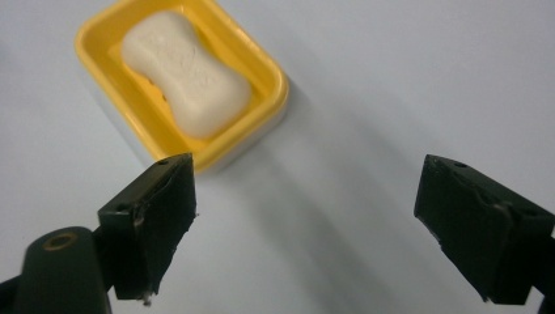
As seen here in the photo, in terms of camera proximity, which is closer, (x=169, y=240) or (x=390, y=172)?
(x=169, y=240)

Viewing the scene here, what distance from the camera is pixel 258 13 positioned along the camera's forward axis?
0.228 m

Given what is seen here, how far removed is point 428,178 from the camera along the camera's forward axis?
0.087m

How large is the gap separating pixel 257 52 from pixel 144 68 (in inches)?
2.76

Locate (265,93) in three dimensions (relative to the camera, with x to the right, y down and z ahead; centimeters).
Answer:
(-0.8, -4.2, 18.8)

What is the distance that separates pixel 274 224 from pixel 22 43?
0.790ft

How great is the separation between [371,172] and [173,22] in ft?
0.523

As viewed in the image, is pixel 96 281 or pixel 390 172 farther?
pixel 390 172

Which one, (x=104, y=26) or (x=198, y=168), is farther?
(x=104, y=26)

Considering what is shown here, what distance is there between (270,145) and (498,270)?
5.81 inches

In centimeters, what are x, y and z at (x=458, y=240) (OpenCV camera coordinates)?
(4.9, 2.2, 7.5)

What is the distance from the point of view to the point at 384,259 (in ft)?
0.580

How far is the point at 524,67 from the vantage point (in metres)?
0.214

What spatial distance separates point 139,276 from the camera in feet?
0.215

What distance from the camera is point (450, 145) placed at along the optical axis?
0.646ft

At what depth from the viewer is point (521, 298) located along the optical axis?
6.5cm

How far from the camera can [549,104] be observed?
205 millimetres
